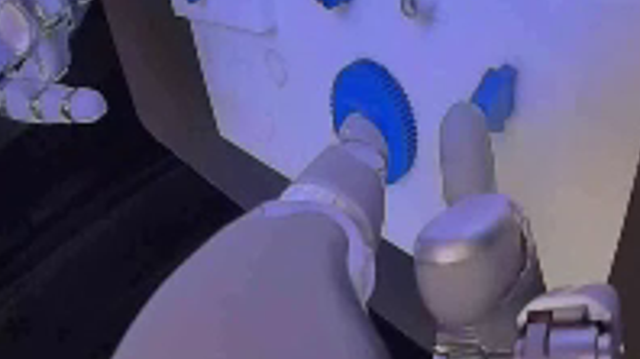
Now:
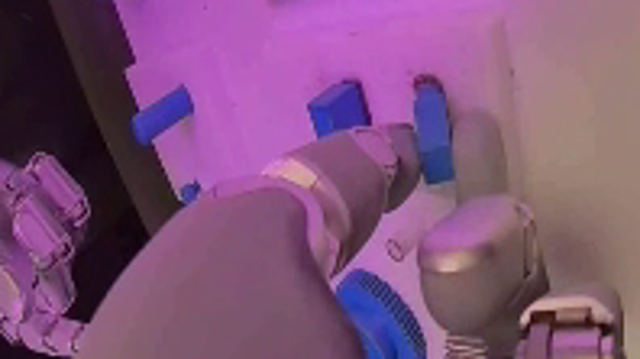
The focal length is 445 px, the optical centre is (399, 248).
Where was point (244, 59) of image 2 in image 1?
out of view
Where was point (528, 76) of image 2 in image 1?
out of view
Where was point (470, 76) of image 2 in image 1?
out of view
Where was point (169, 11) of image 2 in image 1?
out of view
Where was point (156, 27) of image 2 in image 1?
out of view
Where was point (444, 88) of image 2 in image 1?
out of view
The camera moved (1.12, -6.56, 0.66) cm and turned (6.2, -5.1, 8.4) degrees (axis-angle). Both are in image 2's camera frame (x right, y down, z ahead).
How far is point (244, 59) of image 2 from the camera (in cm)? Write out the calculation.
Match in image 1: out of view, so can't triangulate
Depth ~ 21.2 cm
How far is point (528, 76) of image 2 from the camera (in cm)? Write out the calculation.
Match in image 1: out of view, so can't triangulate
Depth ~ 12.2 cm
